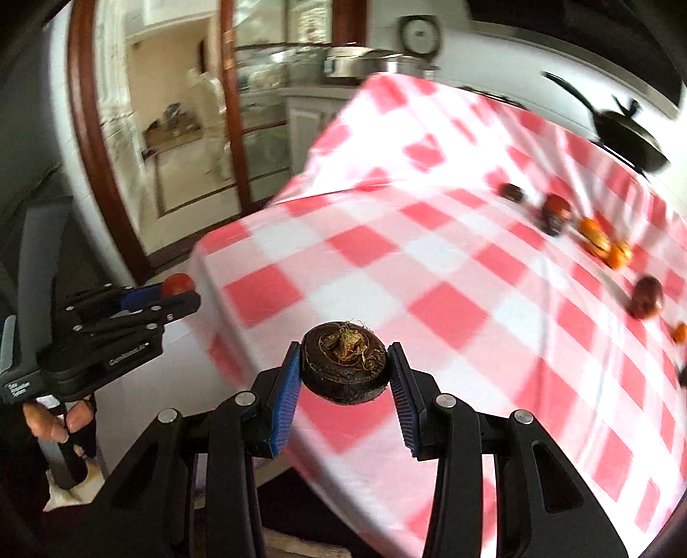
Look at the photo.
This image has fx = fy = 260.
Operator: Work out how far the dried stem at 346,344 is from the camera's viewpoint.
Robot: 102 mm.
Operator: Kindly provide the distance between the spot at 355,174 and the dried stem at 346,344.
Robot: 288 mm.
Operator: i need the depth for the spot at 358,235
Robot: 275 mm.
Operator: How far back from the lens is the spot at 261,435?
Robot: 64 mm.
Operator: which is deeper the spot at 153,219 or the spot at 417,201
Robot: The spot at 153,219.
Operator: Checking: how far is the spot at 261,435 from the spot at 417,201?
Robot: 340 mm.
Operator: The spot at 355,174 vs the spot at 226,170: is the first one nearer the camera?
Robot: Yes.
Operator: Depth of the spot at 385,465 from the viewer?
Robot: 124 mm.
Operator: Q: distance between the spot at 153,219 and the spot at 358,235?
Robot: 2114 mm.
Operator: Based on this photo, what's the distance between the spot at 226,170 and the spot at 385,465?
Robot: 2532 mm.
